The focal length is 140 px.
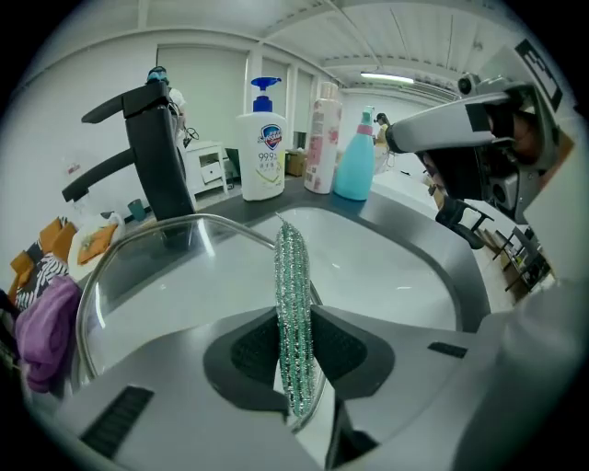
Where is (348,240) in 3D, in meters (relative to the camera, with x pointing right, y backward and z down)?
(0.085, -0.210, 0.004)

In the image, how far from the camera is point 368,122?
0.651ft

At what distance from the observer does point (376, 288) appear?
5.84 inches

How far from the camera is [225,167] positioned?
7.213 ft

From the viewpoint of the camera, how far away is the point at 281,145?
0.210 metres

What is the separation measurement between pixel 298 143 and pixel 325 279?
398.6 cm

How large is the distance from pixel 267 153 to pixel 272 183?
54mm

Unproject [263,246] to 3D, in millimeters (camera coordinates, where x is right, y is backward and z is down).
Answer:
(-41, -183, 11)

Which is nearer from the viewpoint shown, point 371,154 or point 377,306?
point 377,306

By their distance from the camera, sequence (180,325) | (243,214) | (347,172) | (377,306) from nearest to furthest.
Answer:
(180,325)
(377,306)
(243,214)
(347,172)

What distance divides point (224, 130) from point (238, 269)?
9.327 feet

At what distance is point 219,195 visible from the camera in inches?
78.94

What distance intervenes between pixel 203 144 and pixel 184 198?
6.833 feet

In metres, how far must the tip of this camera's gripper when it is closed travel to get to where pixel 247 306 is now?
0.057

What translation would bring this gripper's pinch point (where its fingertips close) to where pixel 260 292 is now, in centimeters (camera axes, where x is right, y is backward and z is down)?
(-4.3, -3.0, 0.4)

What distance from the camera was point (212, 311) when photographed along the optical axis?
0.113 m

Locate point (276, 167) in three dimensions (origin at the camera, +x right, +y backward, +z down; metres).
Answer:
(-0.031, -0.226, -0.122)

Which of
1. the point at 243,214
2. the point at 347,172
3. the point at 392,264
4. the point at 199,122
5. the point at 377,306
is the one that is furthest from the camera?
the point at 199,122

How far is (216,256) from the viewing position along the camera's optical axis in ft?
0.519

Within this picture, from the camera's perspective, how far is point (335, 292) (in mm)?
148

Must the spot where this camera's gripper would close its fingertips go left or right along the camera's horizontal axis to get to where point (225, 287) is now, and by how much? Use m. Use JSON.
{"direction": "left", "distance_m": 0.082}

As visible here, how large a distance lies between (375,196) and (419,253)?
0.191 metres

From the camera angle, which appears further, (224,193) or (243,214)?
(224,193)

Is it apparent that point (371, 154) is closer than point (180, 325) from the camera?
No

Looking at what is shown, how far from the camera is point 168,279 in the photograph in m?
0.122

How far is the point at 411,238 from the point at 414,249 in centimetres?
2.3

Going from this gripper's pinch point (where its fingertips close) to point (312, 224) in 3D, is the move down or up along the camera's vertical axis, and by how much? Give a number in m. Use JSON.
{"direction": "up", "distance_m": 0.077}
